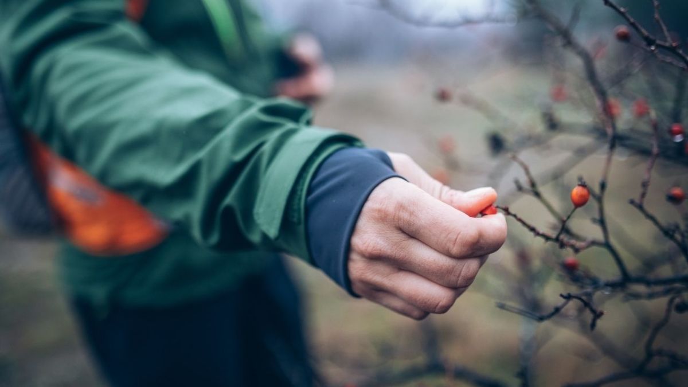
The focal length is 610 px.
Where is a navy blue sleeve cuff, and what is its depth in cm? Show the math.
Position in the image: (340, 206)
Endpoints: (321, 269), (360, 148)
Span in the image = √((360 − 321)² + (269 − 148)²) = 127 px
Actual span ≈ 8.5 cm
Depth = focal length × actual span ÷ span in the image = 610 × 8.5 ÷ 127 = 40.8 cm
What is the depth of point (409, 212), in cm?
37.5
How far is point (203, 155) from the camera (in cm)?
45.2
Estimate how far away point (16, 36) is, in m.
0.556
